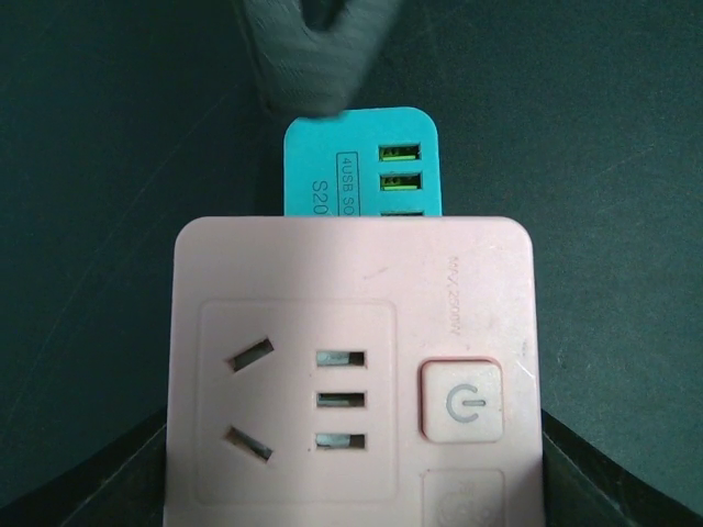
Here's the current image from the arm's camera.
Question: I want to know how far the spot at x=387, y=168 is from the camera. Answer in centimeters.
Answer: The spot at x=387, y=168 sits about 13.1 centimeters away.

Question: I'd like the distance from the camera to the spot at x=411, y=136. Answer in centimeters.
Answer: Depth: 13.1 centimeters.

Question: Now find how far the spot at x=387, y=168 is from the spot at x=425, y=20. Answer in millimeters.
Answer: I'd say 80 millimeters.

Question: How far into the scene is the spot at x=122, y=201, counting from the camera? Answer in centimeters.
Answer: Estimated at 17.1 centimeters.

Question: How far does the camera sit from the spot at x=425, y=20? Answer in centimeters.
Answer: 17.0 centimeters from the camera.

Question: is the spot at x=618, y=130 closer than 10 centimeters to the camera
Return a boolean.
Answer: False

